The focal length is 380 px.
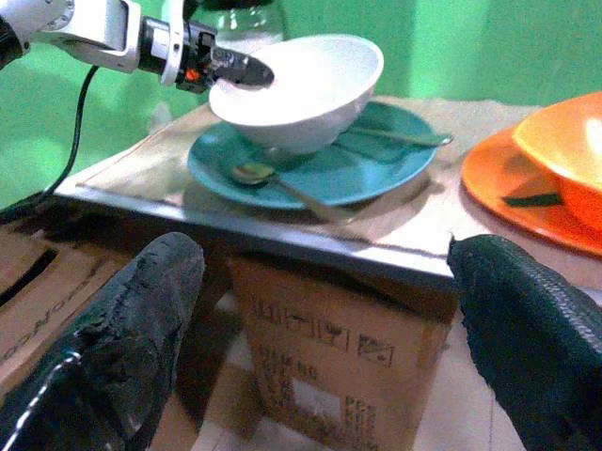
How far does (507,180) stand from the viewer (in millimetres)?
337

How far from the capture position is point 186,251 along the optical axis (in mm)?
92

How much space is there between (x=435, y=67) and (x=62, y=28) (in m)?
0.428

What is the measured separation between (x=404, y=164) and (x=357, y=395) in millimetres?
429

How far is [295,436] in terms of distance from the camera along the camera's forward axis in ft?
2.706

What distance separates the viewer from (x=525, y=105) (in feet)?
1.603

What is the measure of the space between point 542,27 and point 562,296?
1.629 ft

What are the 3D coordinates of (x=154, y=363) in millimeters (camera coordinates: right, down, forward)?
(-26, 25, 68)

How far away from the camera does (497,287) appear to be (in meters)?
0.077

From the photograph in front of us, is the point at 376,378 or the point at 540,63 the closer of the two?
the point at 540,63

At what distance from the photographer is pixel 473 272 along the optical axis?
86 mm

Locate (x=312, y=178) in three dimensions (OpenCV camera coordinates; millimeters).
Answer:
(12, -42, 372)

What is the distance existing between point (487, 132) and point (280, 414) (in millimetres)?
691

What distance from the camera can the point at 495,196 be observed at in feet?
1.036

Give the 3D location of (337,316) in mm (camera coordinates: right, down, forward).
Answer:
(49, 128, 522)

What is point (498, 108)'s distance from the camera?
1.589 ft

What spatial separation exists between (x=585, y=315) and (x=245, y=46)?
1.783ft

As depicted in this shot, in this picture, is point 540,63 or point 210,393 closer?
point 540,63

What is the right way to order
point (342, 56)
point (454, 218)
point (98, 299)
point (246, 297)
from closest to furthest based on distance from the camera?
point (98, 299), point (454, 218), point (342, 56), point (246, 297)

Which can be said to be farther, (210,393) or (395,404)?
(210,393)

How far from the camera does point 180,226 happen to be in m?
0.347

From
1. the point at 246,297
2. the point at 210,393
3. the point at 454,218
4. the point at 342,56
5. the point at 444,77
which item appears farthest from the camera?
the point at 210,393

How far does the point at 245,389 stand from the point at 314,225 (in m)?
0.717
